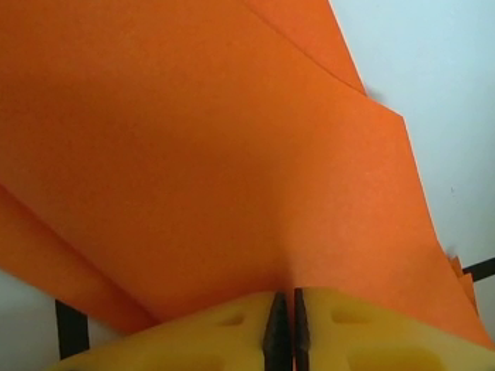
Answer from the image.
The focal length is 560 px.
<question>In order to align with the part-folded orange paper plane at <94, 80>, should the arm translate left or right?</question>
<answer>From what I can see, left.</answer>
